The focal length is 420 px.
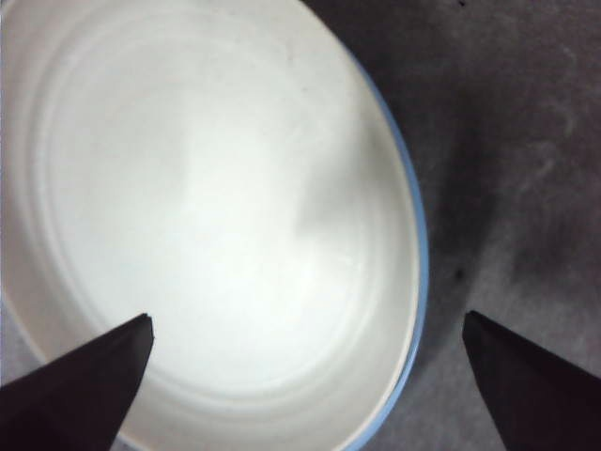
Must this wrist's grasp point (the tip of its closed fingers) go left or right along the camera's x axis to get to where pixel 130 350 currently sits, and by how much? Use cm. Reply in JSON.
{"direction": "left", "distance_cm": 4.7}

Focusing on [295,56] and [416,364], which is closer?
[295,56]

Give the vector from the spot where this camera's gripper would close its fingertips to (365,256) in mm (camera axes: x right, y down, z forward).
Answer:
(20, -18, 30)

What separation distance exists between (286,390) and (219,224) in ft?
0.251

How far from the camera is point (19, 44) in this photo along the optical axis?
0.596 feet

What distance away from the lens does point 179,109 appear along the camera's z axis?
0.577 ft

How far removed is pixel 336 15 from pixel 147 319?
0.121 metres

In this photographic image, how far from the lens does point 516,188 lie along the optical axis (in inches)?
5.40

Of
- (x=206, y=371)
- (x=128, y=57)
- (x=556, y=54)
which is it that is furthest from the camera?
(x=206, y=371)

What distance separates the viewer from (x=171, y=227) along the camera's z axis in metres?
0.192

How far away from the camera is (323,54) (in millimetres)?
134

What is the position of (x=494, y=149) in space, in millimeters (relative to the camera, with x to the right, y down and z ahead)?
(60, -24, 138)

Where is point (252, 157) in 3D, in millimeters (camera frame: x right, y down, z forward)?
(-22, -26, 167)

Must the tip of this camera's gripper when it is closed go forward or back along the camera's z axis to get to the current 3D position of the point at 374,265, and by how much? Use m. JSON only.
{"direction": "forward", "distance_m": 0.028}

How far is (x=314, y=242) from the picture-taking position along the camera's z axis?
0.162m

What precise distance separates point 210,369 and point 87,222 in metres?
0.095

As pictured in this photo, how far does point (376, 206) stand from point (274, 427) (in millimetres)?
110

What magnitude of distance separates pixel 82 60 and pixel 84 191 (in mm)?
61

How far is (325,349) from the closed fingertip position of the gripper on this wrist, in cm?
5.0

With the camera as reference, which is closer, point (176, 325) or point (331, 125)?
point (331, 125)

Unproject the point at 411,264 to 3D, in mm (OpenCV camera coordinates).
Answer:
(35, 13, 141)

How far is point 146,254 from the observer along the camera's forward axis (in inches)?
7.97

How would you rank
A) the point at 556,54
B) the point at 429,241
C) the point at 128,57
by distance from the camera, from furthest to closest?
the point at 128,57
the point at 429,241
the point at 556,54

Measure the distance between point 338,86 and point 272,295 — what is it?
3.43 inches

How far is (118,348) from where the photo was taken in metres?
0.104

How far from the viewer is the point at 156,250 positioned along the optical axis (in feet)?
0.655

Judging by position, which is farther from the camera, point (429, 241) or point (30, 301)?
point (30, 301)
